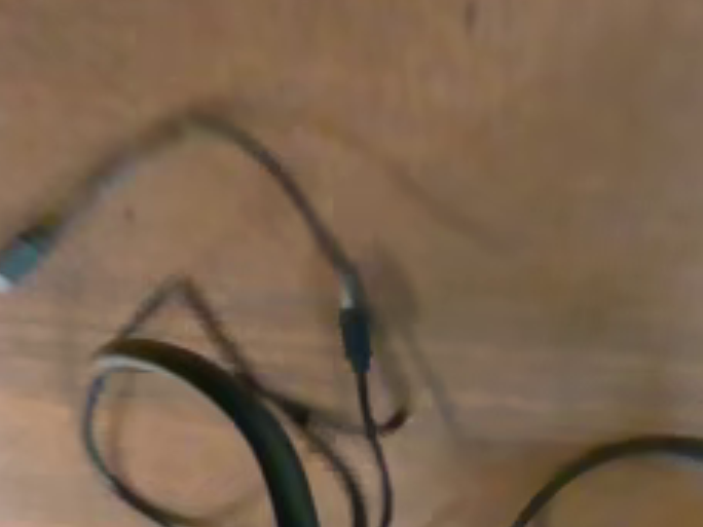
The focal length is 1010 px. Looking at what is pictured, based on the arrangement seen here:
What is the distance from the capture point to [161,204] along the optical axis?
32.8 centimetres

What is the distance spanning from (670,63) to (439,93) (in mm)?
74

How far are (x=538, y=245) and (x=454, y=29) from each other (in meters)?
0.074

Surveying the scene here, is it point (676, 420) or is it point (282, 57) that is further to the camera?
point (676, 420)

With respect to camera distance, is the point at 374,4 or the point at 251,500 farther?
the point at 251,500

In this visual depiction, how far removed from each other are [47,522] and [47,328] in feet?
0.232

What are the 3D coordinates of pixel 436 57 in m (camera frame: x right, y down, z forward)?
(0.026, -0.064, 0.321)

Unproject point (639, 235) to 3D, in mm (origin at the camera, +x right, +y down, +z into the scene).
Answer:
(95, -9, 332)

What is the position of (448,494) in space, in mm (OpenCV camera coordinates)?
(34, 81, 347)

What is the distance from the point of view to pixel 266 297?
0.334 metres

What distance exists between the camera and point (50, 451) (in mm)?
342

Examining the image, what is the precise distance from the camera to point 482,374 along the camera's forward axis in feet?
1.114

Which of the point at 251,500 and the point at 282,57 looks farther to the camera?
the point at 251,500

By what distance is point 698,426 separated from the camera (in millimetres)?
344

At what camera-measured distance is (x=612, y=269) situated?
0.334 m

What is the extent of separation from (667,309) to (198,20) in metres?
0.180

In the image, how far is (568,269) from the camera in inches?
13.14

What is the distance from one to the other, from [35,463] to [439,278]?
153mm

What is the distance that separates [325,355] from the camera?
33.8 centimetres

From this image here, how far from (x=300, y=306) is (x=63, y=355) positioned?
0.270 feet

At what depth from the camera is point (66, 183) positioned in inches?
12.84
